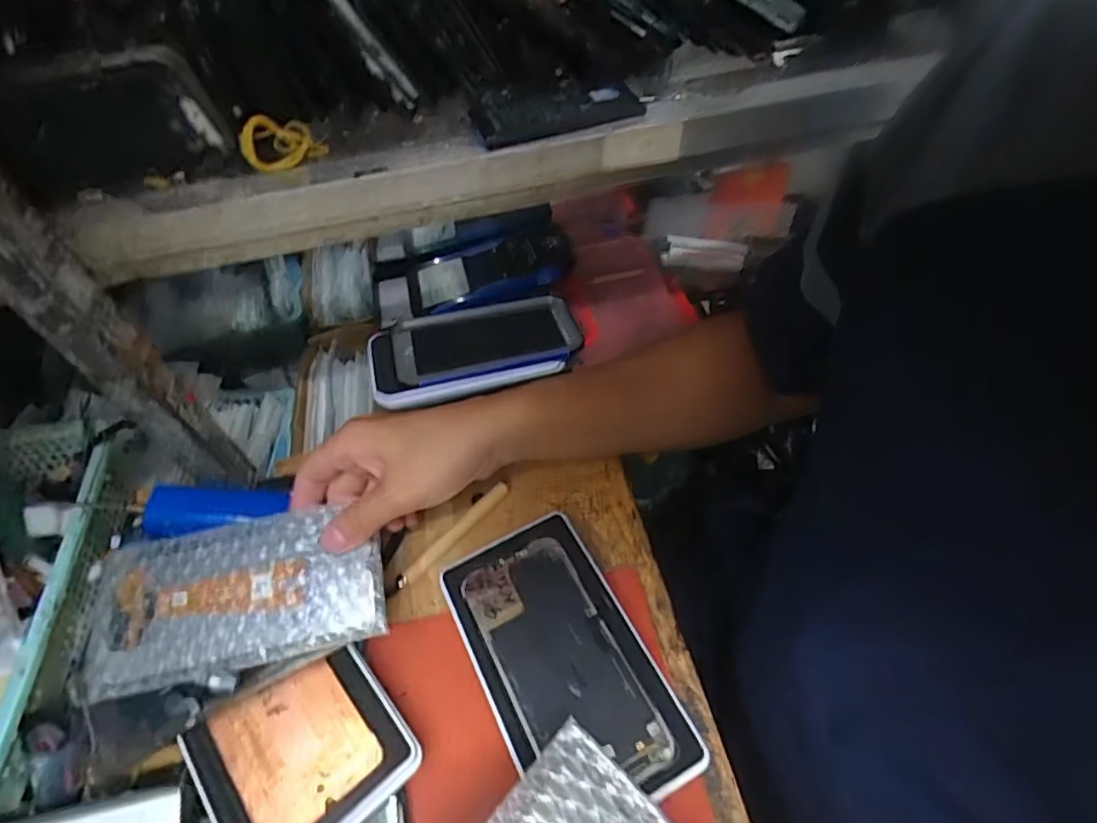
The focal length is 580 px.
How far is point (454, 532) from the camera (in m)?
0.438
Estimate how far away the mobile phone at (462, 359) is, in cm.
56.6
